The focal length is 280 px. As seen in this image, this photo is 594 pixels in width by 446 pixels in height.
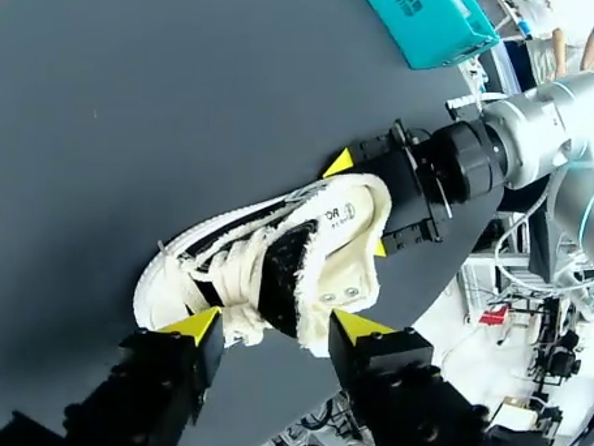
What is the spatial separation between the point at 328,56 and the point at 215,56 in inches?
6.06

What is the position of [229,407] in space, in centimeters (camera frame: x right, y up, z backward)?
(-6.5, -19.1, -23.2)

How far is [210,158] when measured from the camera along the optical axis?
0.796 ft

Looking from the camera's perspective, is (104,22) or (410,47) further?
(410,47)

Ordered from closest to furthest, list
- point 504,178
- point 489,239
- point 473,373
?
point 504,178
point 489,239
point 473,373

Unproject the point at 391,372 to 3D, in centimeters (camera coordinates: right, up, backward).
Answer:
(3.1, -4.8, -7.6)

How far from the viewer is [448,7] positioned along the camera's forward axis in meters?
0.28

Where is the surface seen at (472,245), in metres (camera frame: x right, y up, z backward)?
(0.331, -0.046, -0.443)

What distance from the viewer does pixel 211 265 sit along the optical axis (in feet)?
0.59

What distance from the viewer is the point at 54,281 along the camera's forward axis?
0.17 m

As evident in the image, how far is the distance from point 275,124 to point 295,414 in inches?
12.79

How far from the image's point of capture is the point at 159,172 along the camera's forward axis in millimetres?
221

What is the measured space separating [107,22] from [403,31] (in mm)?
448

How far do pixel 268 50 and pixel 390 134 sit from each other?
6.75 inches

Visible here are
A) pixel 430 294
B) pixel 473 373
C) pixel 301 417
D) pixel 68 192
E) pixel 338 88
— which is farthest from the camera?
pixel 473 373

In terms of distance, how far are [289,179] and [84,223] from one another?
20.4cm

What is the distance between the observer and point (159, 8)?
0.719 feet

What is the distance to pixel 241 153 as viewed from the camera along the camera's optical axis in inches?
10.11

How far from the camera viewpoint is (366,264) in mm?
225

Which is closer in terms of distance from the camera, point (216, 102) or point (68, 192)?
point (68, 192)

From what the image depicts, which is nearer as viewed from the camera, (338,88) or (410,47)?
(338,88)

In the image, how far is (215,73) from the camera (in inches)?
9.79

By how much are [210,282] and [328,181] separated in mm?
154
